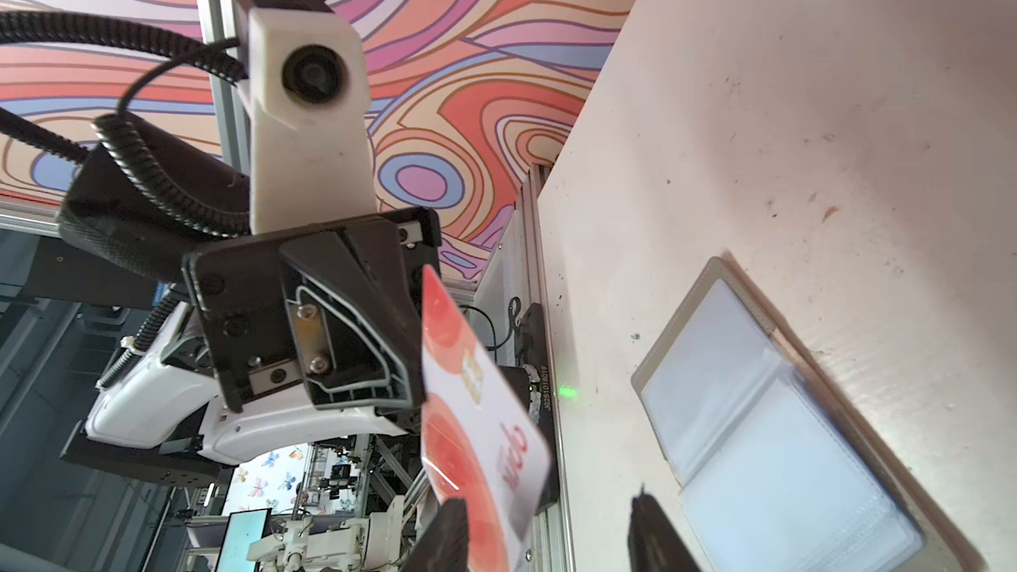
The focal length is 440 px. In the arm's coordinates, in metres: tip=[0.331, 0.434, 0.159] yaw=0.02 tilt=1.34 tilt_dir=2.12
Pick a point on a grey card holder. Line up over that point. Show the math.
Grey card holder: at (775, 461)
Spot straight below the gripper: (915, 525)
Offset right in the picture ~ -0.050 m
Offset up in the picture ~ 0.024 m
Picture right, in the arm's axes = (cos(yaw), sin(yaw)) = (cos(0.02), sin(0.02)) = (1.000, 0.020)
Picture up, in the arm's axes = (-sin(yaw), cos(yaw)) = (-0.020, 1.000)
Move = offset right * picture right + offset up * picture up = -0.050 * (1.000, 0.020) + 0.024 * (-0.020, 1.000) = (-0.050, 0.023) m
New position = tip + move = (0.331, 0.434) + (-0.050, 0.023) = (0.281, 0.457) m
Length of the move = sqrt((-0.050)**2 + 0.023**2) = 0.055 m
Lined up to begin with (within 0.02 m)? 0.055 >= 0.02, so no
